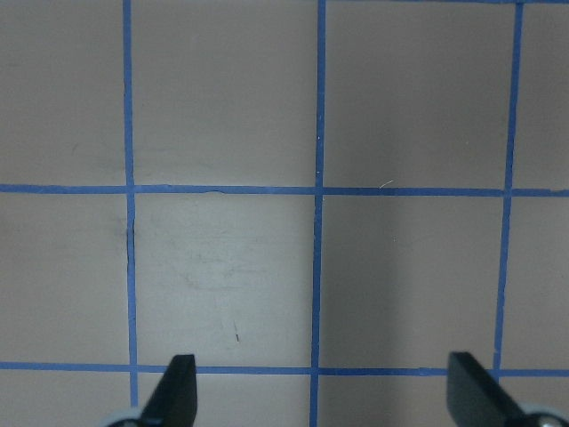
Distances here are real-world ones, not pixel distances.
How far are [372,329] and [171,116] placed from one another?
1.239 ft

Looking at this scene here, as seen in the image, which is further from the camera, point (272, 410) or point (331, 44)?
point (272, 410)

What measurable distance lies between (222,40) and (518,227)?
0.444 metres

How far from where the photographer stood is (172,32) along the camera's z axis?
20.06 inches

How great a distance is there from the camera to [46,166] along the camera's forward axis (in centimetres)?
52.5

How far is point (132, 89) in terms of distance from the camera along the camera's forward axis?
51.6 centimetres

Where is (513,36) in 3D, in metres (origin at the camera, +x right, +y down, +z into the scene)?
(0.279, -0.219, 0.508)

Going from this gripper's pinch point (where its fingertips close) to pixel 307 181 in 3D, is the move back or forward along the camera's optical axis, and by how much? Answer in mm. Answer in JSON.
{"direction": "forward", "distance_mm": 364}

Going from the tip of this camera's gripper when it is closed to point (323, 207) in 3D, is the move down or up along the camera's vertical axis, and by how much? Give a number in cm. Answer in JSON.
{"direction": "up", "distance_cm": 6.5}

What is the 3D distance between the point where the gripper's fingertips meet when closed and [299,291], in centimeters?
37.9

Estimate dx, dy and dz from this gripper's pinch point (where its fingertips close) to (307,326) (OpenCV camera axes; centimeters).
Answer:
(1.3, 9.0, 38.0)

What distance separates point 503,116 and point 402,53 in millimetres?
150

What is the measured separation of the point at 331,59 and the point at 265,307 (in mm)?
327

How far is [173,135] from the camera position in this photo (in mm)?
521

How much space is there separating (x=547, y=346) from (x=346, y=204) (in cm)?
32.7

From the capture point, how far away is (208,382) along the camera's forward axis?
0.548m

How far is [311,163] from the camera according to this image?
52.3 cm

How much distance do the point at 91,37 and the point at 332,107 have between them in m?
0.313

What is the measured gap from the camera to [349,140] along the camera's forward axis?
520mm

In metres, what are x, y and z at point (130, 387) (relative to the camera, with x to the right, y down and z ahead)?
(-0.212, 0.233, 0.549)

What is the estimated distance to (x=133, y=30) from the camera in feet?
1.672

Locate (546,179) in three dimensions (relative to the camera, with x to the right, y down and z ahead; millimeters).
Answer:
(328, -43, 522)

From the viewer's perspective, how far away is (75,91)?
51.7 cm
